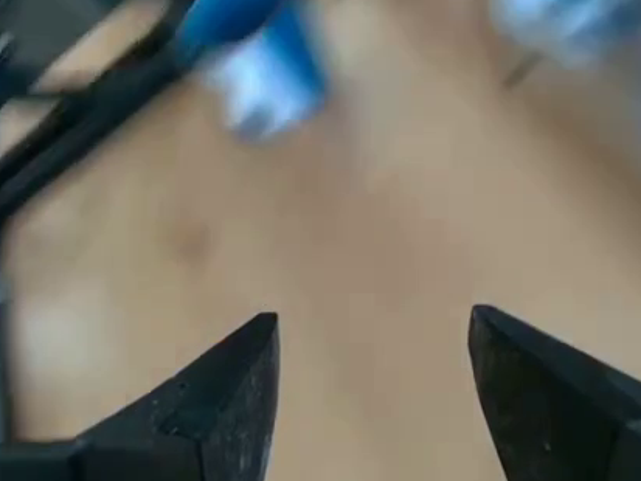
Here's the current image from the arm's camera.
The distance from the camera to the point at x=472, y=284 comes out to 32 centimeters.
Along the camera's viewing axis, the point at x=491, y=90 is 36 centimeters out.
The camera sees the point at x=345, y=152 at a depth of 40 centimeters.
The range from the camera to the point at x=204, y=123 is 48 centimeters.
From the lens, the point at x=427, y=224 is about 35 centimeters away.
